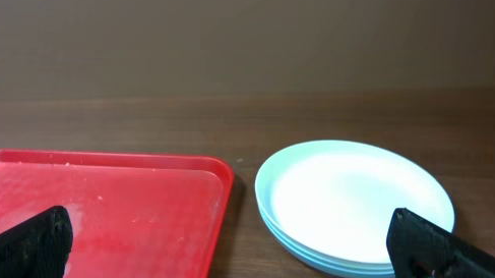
remaining TCP advance to the white plate seen at column 332, row 184? (in centimetres) Leave out the unit.
22.6
Quick one: lateral offset from the jaws to the white plate seen at column 332, row 184? (in centimetres) Leave out the unit. Count left as positive.
-11.4
How far would my fingertips travel in a straight line to get to the tray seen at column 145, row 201? (in centimetres) Leave out the unit.
31.4
